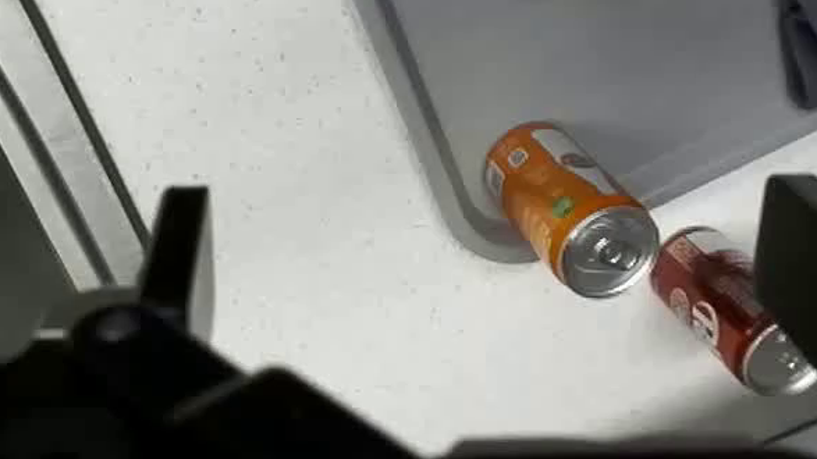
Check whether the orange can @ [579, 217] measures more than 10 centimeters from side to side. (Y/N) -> N
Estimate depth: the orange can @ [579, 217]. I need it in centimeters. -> 50.9
